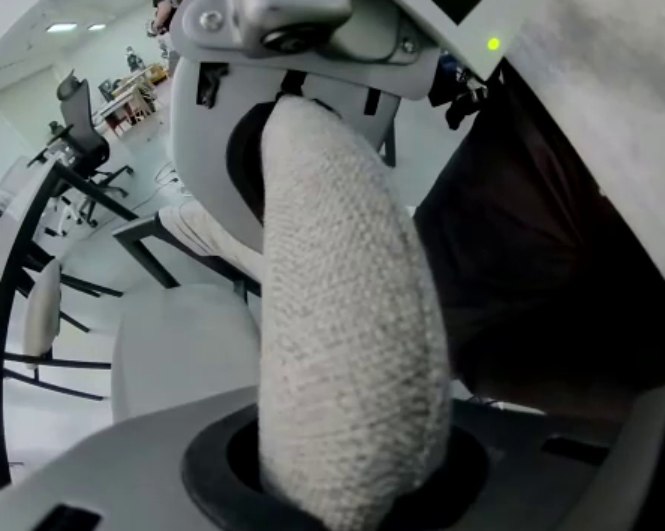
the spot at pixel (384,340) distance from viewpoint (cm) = 7.6
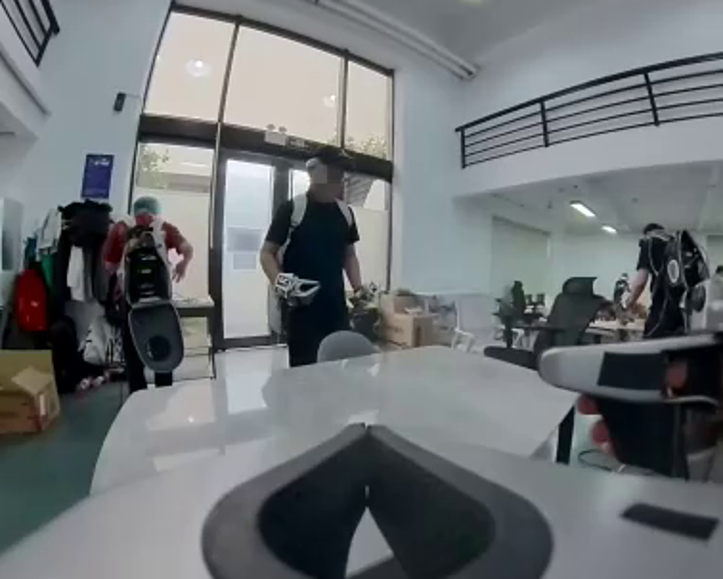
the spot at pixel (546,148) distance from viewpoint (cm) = 351.6
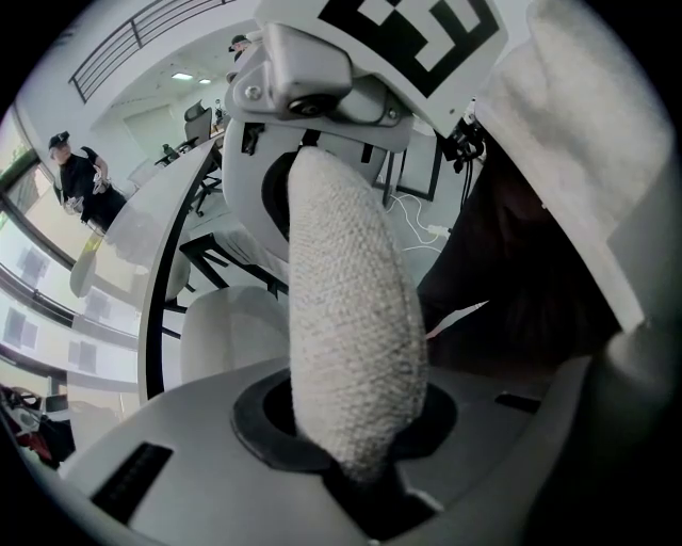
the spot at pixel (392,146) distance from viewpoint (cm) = 10.1
